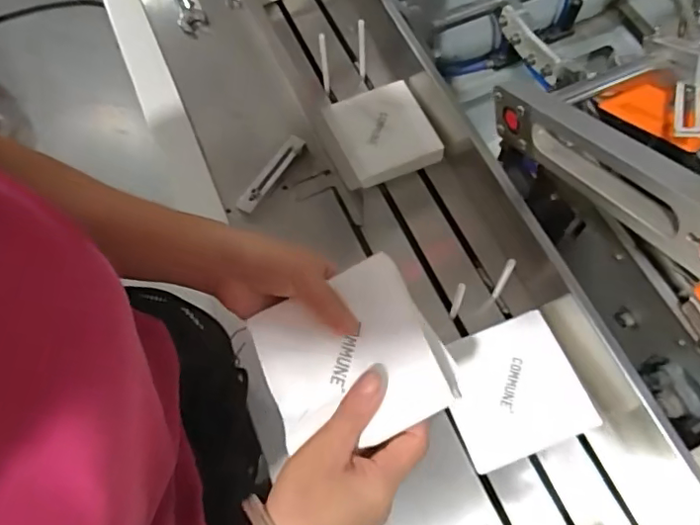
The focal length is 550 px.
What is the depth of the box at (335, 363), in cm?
39.1
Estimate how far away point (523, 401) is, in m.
0.515
